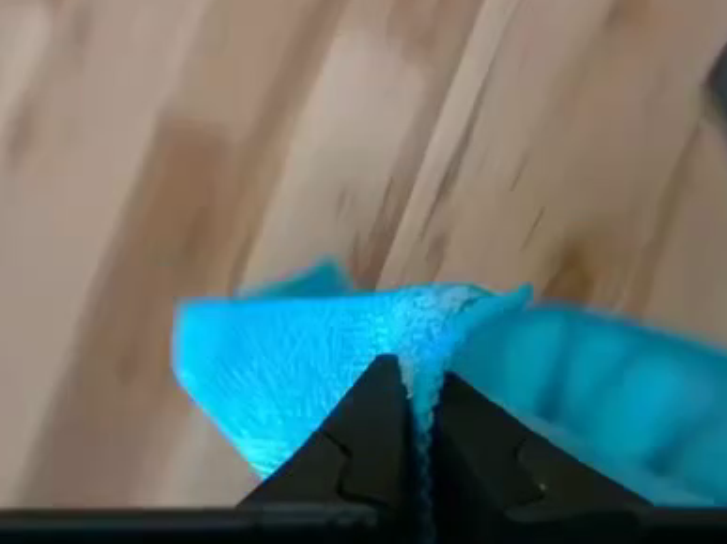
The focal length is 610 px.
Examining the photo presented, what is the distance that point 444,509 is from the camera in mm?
79

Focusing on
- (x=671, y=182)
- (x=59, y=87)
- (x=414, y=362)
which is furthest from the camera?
(x=671, y=182)

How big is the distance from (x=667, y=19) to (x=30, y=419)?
26.2cm

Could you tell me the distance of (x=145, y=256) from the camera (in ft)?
0.658

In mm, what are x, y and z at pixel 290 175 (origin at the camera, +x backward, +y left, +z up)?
(-206, 25, 33)

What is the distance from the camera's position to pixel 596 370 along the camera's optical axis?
0.219m

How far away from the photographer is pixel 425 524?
8.5cm

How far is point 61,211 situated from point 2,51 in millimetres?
54

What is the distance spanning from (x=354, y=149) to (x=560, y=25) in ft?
0.286

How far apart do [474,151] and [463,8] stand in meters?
0.050

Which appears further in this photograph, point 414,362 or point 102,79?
point 102,79

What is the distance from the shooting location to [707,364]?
0.735ft

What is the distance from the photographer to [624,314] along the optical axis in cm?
22.1

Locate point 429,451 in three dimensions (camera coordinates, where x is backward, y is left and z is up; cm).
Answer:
(-8.4, -0.9, -2.5)

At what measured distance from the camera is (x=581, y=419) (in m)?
0.217

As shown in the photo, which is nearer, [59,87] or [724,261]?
[59,87]

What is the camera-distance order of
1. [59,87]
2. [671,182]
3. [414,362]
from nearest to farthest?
1. [414,362]
2. [59,87]
3. [671,182]

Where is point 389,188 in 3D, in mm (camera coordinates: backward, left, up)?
(-210, -9, 29)

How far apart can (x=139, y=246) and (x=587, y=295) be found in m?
0.156

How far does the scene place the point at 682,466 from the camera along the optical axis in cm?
22.1

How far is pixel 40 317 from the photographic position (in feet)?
0.645

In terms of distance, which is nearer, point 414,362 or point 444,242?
point 414,362

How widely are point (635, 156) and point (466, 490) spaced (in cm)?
18.7
